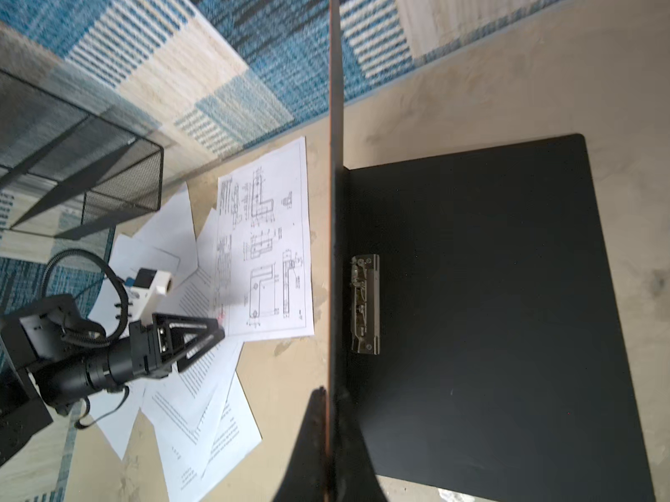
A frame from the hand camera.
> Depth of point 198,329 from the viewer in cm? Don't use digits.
Thirty-nine centimetres
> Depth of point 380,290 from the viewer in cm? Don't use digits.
Thirty-three centimetres
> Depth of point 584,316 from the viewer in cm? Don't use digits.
Twenty-five centimetres
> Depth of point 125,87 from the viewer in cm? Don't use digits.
Forty-three centimetres
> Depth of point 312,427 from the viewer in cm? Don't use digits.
Eight centimetres
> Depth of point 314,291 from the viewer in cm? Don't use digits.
Thirty-nine centimetres
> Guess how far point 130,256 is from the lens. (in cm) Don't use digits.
Sixty-seven centimetres
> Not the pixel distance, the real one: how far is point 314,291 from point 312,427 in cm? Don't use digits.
Thirty-one centimetres
